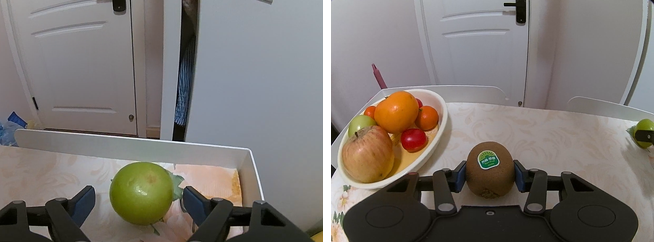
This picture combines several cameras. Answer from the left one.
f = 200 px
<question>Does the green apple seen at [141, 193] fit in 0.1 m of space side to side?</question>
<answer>yes</answer>
